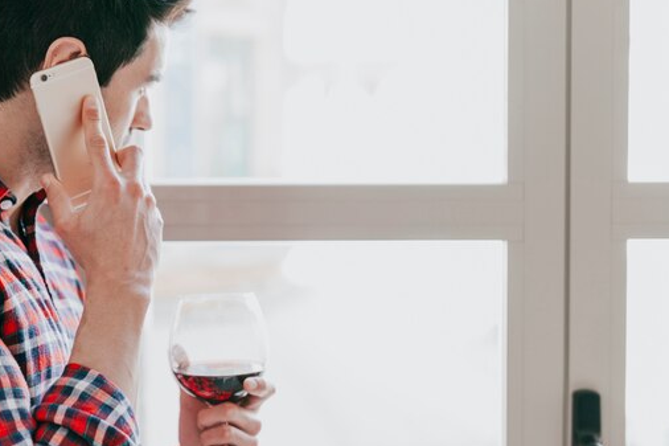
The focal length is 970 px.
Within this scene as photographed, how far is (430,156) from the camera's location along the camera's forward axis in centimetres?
150

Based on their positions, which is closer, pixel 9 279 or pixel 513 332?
pixel 9 279

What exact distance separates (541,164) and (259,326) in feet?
1.65

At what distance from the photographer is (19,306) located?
1105 mm

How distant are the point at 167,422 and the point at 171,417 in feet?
0.03

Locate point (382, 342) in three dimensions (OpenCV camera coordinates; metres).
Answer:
(0.08, 0.19, 1.53)

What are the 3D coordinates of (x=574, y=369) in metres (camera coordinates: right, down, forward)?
(0.36, 0.22, 1.46)

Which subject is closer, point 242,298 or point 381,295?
point 242,298

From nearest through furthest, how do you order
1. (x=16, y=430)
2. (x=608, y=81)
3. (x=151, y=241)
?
(x=16, y=430), (x=151, y=241), (x=608, y=81)

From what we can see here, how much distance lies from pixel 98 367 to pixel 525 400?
69 cm

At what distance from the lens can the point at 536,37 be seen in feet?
4.72

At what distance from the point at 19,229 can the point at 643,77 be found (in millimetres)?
934

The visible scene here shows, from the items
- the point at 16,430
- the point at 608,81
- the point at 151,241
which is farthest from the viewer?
the point at 608,81

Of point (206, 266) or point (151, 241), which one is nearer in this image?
point (151, 241)

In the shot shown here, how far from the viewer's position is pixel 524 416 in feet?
4.81

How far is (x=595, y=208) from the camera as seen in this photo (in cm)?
145

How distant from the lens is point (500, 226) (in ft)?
4.78

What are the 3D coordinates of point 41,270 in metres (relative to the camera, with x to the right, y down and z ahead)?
(-0.38, 0.06, 1.26)

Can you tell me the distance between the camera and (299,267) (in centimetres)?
150

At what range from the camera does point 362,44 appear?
1.49 meters

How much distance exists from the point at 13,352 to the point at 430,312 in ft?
2.20

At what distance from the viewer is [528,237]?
57.2 inches

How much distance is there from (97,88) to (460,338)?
69 cm
